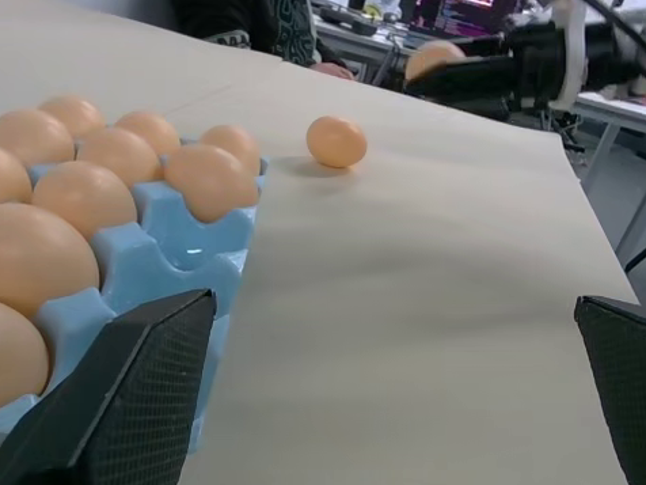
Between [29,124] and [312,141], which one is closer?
[29,124]

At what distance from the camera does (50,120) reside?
265 millimetres

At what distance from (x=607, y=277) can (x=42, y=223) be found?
375mm

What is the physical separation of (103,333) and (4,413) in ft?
0.392

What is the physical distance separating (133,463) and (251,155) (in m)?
0.264

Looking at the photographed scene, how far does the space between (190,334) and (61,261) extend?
0.124 meters

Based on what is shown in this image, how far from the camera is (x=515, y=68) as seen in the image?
363 mm

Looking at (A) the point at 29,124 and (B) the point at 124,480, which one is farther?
(A) the point at 29,124

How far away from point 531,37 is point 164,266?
0.284 m

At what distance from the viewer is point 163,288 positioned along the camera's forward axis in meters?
0.226

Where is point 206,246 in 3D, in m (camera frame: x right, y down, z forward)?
(-0.056, 0.002, 0.264)

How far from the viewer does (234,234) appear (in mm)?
265

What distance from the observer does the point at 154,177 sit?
0.277 m

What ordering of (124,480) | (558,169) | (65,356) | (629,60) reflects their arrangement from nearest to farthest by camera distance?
(124,480)
(65,356)
(629,60)
(558,169)

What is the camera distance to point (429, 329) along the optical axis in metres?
0.289

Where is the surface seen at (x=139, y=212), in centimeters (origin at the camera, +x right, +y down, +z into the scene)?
(-8.4, -1.3, 25.3)

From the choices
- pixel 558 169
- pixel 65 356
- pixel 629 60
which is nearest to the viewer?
pixel 65 356

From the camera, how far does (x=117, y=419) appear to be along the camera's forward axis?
0.208ft

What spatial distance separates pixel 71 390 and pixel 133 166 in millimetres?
220

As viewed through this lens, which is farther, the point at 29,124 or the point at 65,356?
the point at 29,124

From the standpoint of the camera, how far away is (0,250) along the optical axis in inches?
7.21

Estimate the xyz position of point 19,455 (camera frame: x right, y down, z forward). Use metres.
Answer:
(-0.032, 0.023, 0.058)

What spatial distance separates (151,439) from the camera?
7.2 cm
